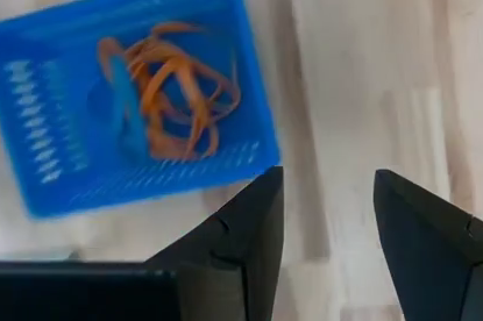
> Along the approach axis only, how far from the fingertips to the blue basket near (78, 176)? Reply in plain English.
Only counting the approach direction, the blue basket near (78, 176) is forward of the fingertip plane by 12.4 cm.
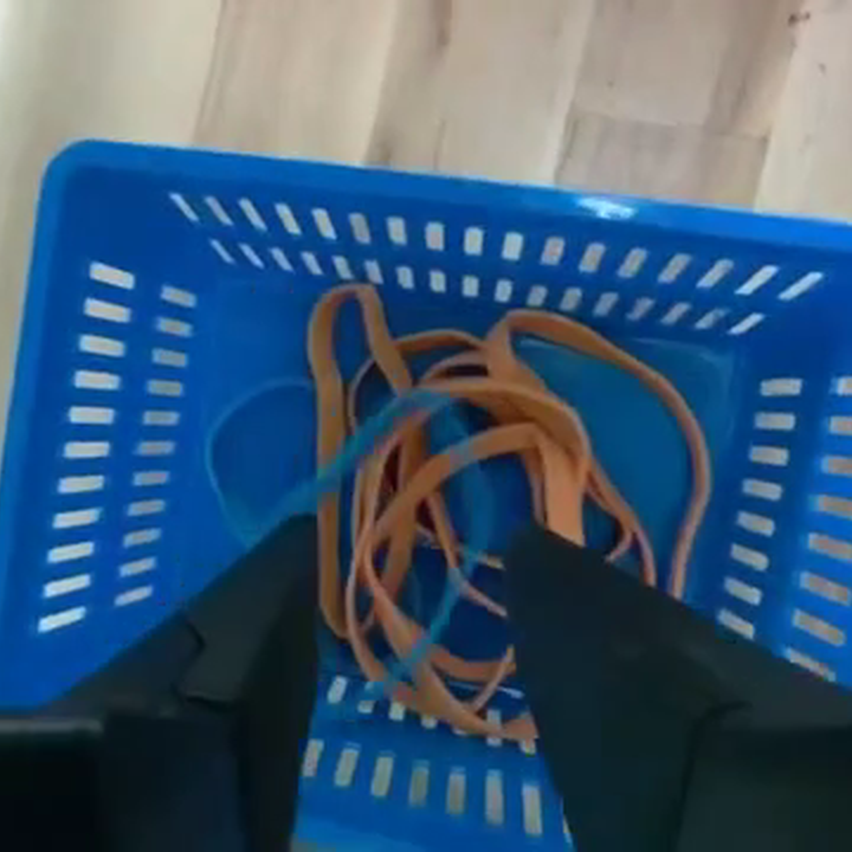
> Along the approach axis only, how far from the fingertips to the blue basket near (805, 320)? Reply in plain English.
Only counting the approach direction, the blue basket near (805, 320) is forward of the fingertip plane by 4.1 cm.
